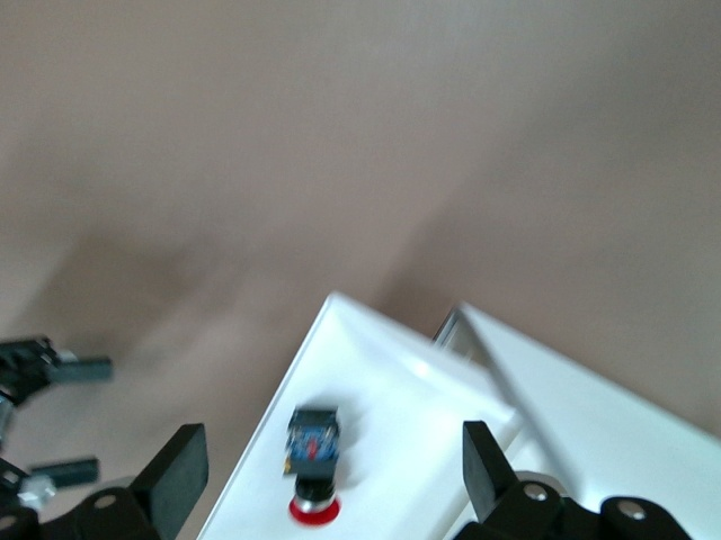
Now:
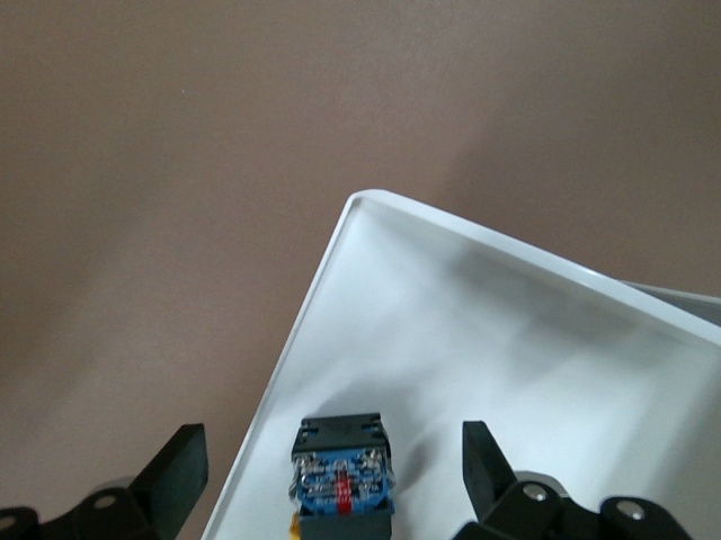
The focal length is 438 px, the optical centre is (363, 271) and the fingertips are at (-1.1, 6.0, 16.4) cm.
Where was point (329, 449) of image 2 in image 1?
[308, 425]
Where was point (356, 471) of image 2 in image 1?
[320, 437]
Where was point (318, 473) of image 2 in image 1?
[301, 436]
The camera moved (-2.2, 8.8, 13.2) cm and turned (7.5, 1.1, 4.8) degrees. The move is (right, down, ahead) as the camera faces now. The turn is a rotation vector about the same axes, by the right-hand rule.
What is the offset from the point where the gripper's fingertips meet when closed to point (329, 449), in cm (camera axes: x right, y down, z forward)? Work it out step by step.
In image 1: (308, 425)
Lens distortion: small
Corrected for the turn = (308, 425) rotated by (-7.5, -1.1, -4.8) degrees = (312, 498)
Parallax in y = 498 − 449 = 49 px
Pixels from centre = 498 − 271 = 227 px
Depth = (focal length × move down − pixels from centre × move ahead) ÷ parallax = (438 × 8.8 − 227 × 13.2) ÷ 49 = (3854.4 − 2996.4) ÷ 49 = 858 ÷ 49 = 17.5 cm
Right of the camera = (x − centre x) × depth ÷ focal length = (329 − 363) × 17.5 ÷ 438 = -1.4 cm
Down from the camera = (y − centre y) × depth ÷ focal length = (449 − 271) × 17.5 ÷ 438 = 7.1 cm
Offset = (right, down, depth) − fingertips = (-1.4, 7.1, 17.5) − (-1.1, 6.0, 16.4) = (-0.3, 1.1, 1.1) cm
Between the fingers? maybe
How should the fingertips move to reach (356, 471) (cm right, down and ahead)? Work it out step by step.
In image 1: (320, 437)
Lens distortion: small
Corrected for the turn = (320, 437) rotated by (-7.5, -1.1, -4.8) degrees = (326, 510)
Parallax in y = 510 − 471 = 39 px
Pixels from centre = 510 − 271 = 239 px
Depth = (focal length × move down − pixels from centre × move ahead) ÷ parallax = (438 × 8.8 − 239 × 13.2) ÷ 39 = (3854.4 − 3154.8) ÷ 39 = 699.6 ÷ 39 = 17.9 cm
Right of the camera = (x − centre x) × depth ÷ focal length = (356 − 363) × 17.9 ÷ 438 = -0.3 cm
Down from the camera = (y − centre y) × depth ÷ focal length = (471 − 271) × 17.9 ÷ 438 = 8.2 cm
Offset = (right, down, depth) − fingertips = (-0.3, 8.2, 17.9) − (-1.1, 6.0, 16.4) = (0.8, 2.2, 1.5) cm
Between the fingers? no
